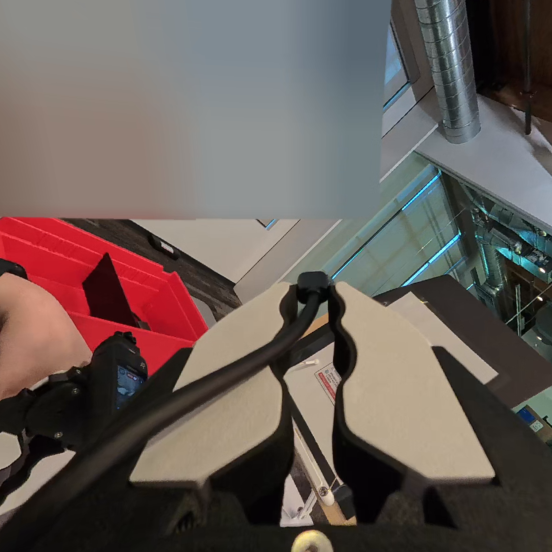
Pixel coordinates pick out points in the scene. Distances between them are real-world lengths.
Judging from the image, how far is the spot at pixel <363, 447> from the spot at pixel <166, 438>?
About 1.5 in.

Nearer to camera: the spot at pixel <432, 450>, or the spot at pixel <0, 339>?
The spot at pixel <432, 450>.

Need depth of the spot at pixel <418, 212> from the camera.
About 191.4 in.

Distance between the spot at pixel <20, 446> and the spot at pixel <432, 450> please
About 13.5 in.

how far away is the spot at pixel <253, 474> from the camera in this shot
About 2.6 in.

